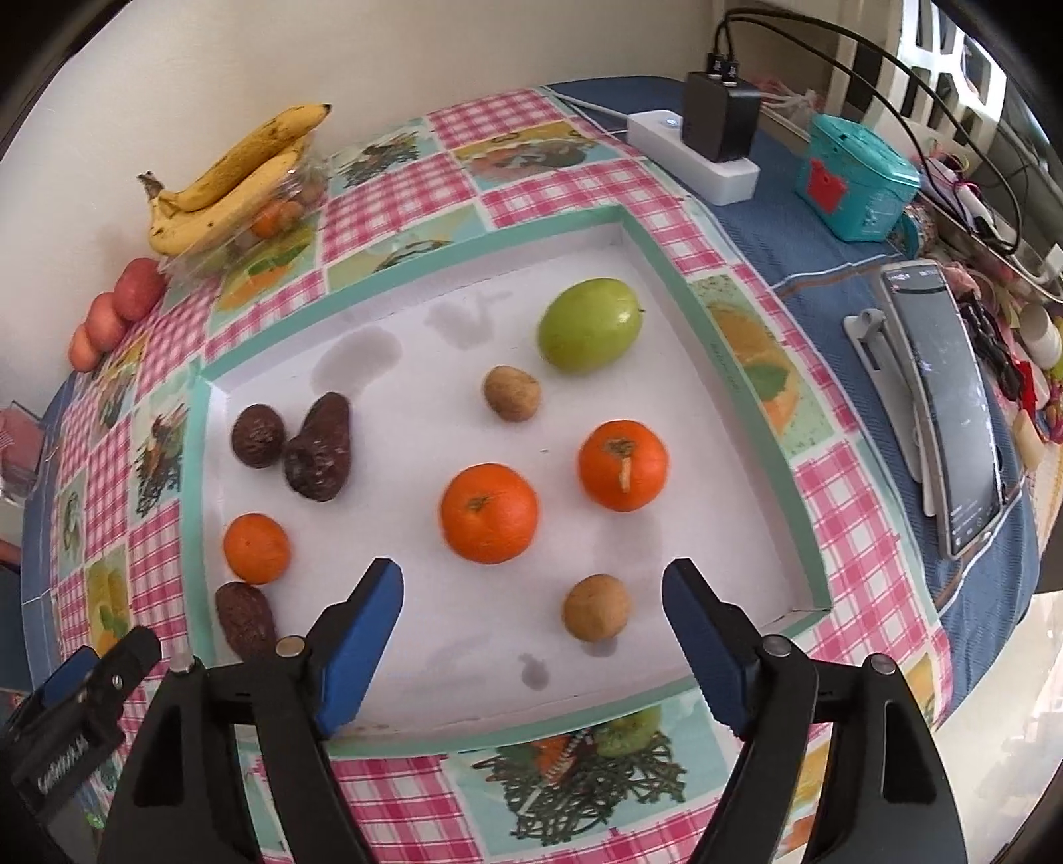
Sorting the image centre and the white power strip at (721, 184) by x ascending, which comes first, the centre or the object? Answer: The centre.
Which side of the small brown fruit at (511, 391) would I tap, right or left as seen in the image, to move it farther from the white power strip? Answer: Right.
